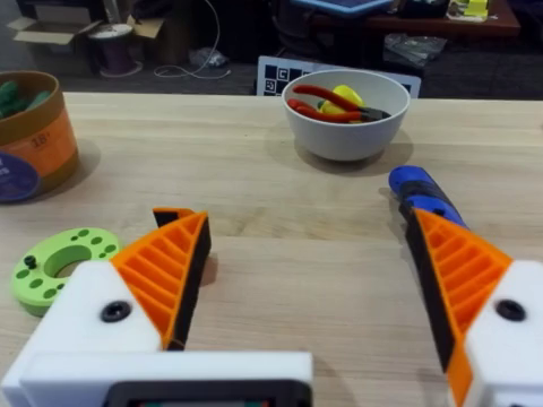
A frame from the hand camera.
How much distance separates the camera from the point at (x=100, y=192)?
48.2 centimetres
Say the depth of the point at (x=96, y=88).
297.2 centimetres
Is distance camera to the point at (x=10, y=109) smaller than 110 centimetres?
yep
